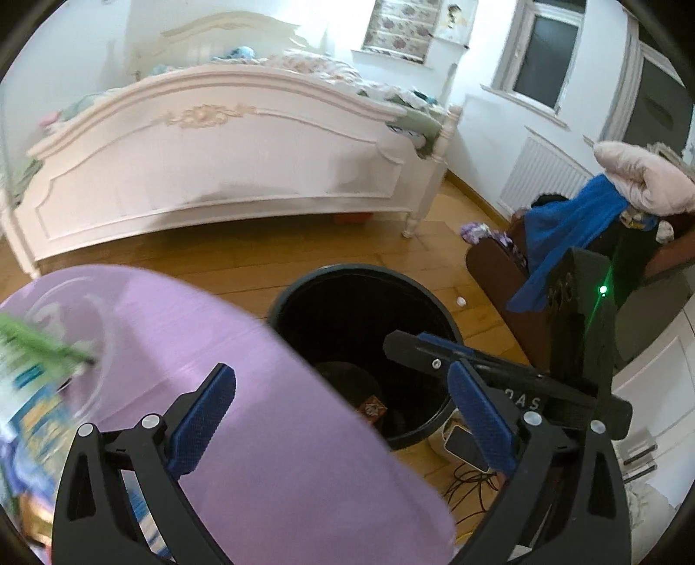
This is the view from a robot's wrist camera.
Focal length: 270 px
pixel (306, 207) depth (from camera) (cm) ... 102.9
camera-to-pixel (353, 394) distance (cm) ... 54.6
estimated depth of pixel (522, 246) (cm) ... 92.9
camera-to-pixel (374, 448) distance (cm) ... 15.0
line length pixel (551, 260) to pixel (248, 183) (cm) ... 110.1
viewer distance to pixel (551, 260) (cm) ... 71.0
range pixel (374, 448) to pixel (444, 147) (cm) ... 117.8
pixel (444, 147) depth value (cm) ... 98.1
